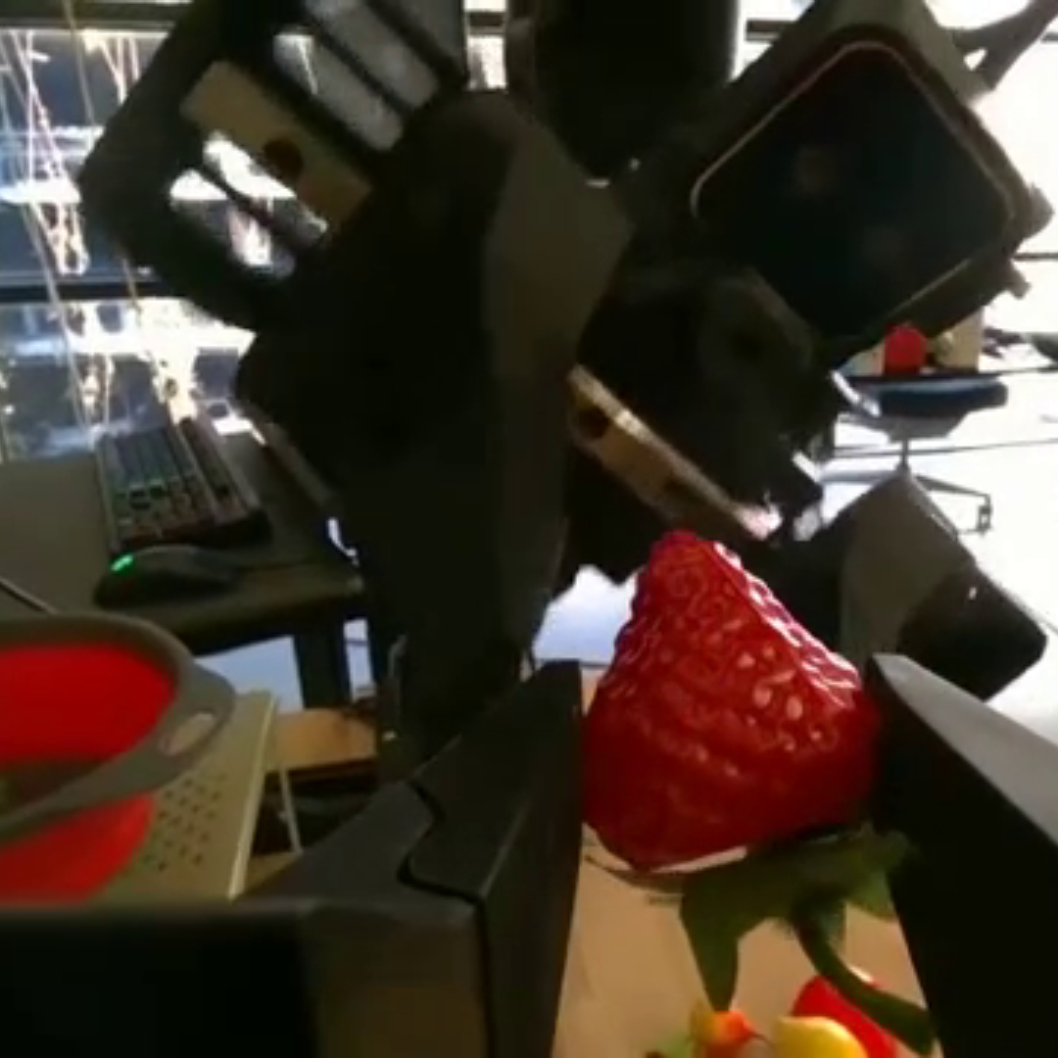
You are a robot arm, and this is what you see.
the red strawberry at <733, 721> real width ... 1.1 in.
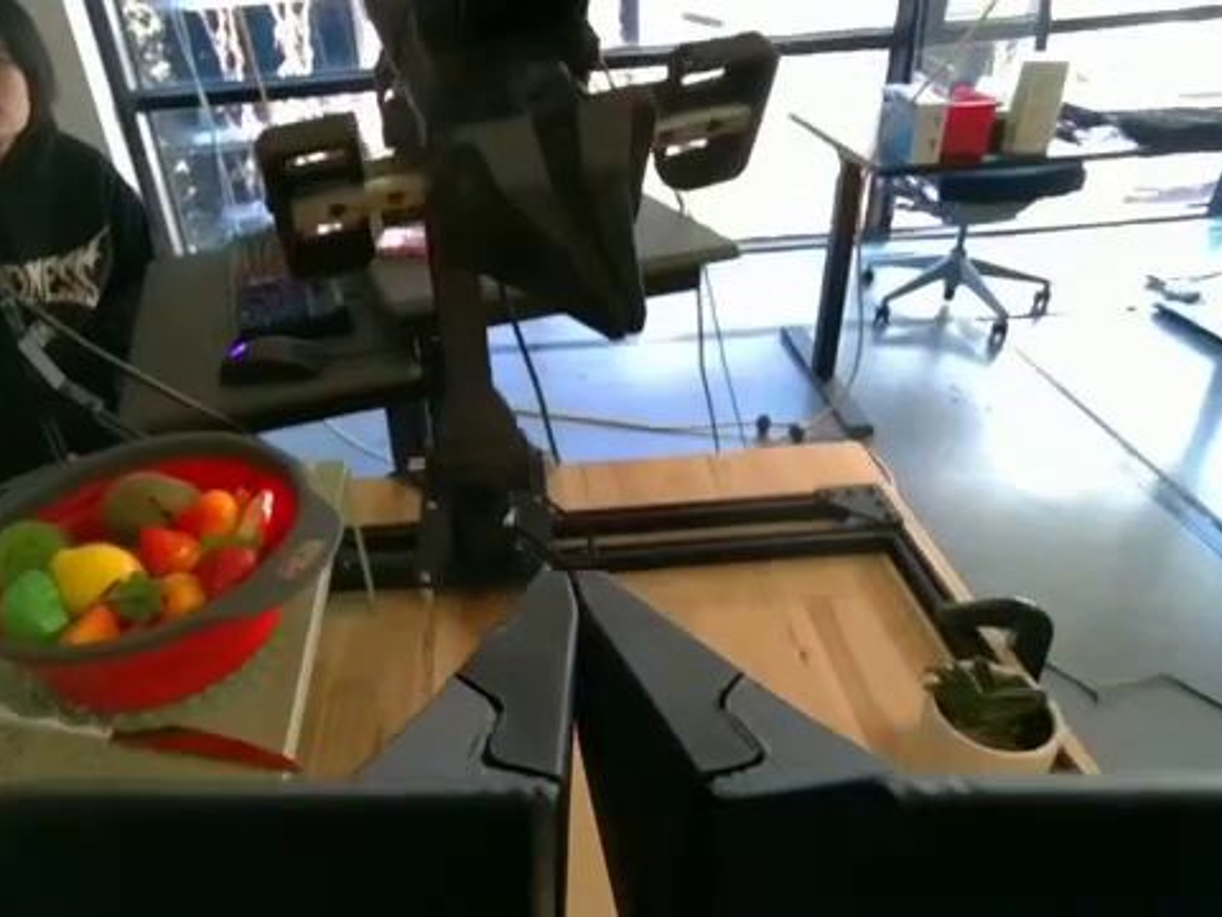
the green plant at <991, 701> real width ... 1.9 in.
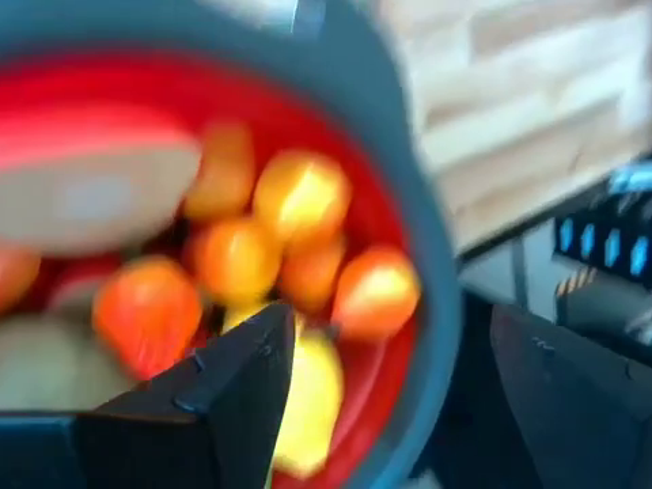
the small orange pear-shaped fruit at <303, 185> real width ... 1.2 in.
